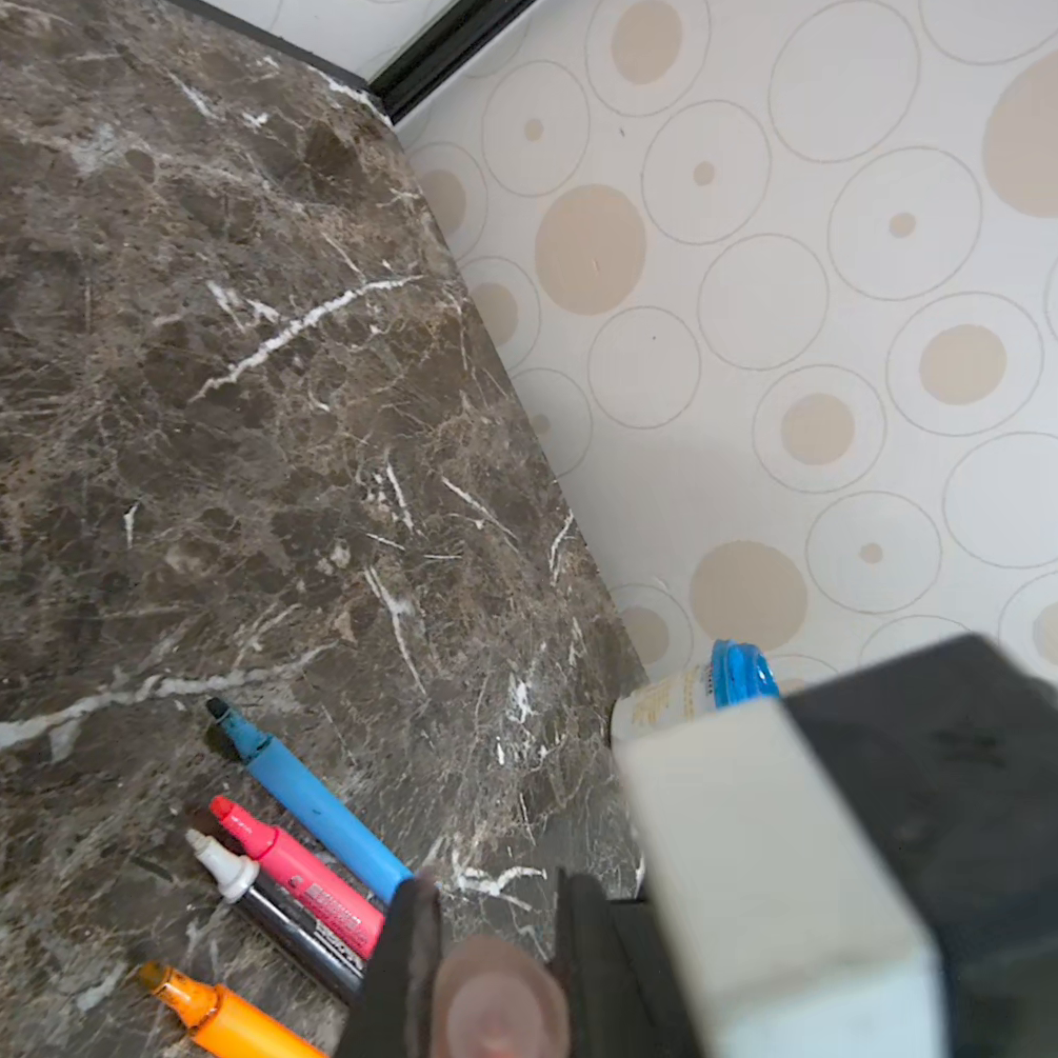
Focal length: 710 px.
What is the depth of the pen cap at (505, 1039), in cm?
6.7
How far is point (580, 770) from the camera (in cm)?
48.0
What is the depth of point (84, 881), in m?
0.213
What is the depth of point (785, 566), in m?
0.645
